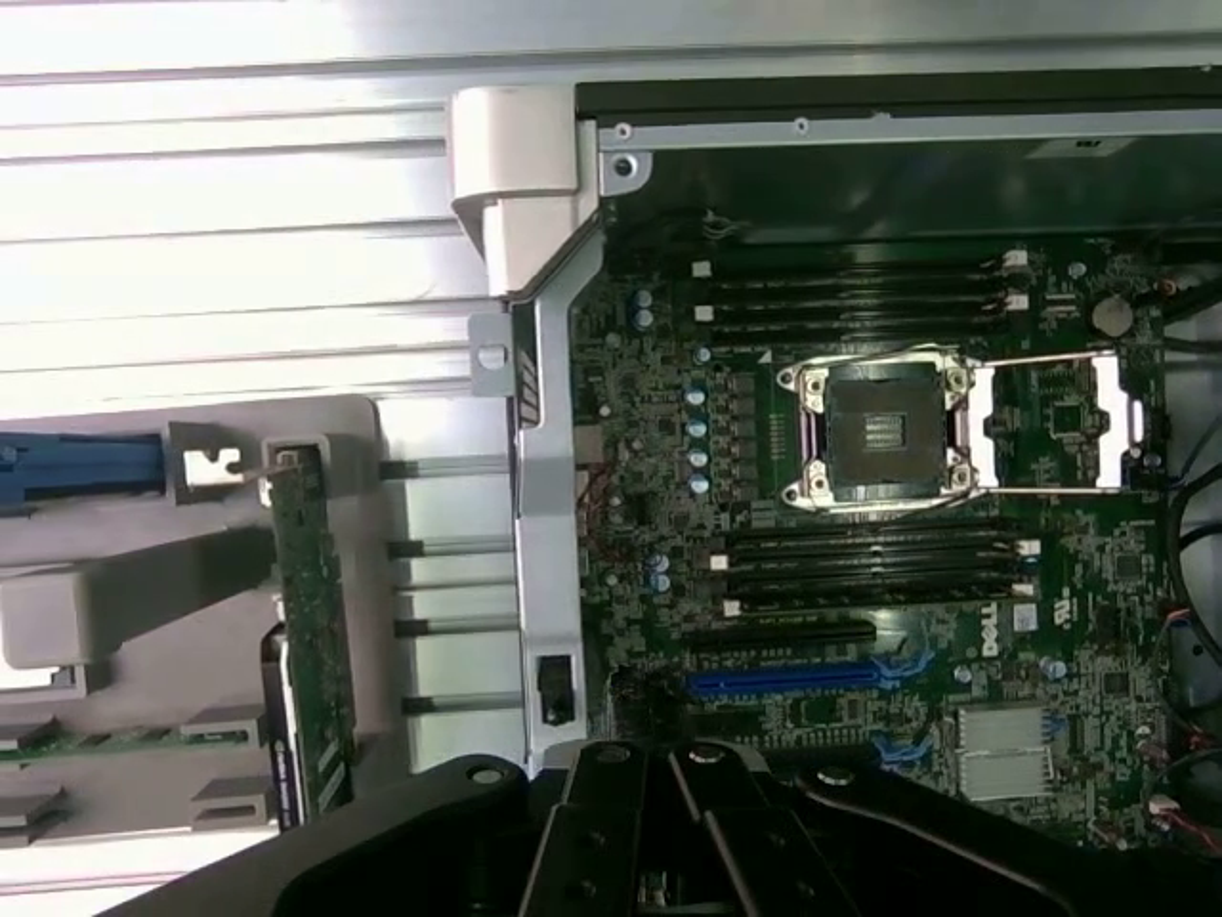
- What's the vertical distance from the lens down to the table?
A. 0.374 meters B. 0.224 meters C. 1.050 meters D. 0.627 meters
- A
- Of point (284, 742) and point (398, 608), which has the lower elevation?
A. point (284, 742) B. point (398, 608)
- B
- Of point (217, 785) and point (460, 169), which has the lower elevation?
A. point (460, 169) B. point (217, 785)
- B
